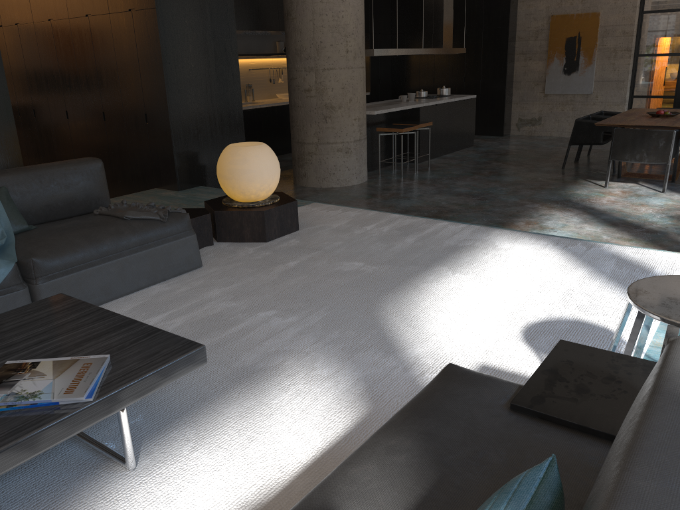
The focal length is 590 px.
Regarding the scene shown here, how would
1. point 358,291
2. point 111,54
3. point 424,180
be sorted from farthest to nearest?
point 424,180 > point 111,54 > point 358,291

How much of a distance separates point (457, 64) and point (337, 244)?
9.82 m

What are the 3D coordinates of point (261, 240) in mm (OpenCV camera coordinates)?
(-549, -105, 4142)

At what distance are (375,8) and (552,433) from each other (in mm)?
12684

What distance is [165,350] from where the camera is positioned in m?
1.95

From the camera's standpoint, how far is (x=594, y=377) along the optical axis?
1.57 meters

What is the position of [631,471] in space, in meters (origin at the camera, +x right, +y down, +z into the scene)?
(0.39, 0.29, 0.79)

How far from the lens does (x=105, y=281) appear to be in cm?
315

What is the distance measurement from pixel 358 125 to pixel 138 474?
6.71m

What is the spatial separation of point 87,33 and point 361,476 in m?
6.22

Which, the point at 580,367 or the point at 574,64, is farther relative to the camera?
the point at 574,64

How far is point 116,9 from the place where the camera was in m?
5.75

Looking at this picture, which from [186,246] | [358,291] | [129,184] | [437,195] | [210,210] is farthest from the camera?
[437,195]

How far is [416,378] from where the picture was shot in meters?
2.32

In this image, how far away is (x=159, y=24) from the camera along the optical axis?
5472mm

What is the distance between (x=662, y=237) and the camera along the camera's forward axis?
5.47 meters

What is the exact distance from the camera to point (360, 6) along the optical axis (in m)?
7.64

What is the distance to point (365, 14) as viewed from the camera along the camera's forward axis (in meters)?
12.4

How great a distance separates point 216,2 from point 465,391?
5.53 meters

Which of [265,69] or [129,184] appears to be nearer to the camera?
[129,184]

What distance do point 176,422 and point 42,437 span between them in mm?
584

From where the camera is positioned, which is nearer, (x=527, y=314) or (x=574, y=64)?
(x=527, y=314)

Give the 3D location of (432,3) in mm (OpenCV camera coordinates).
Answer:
(1602, -4347, 10184)
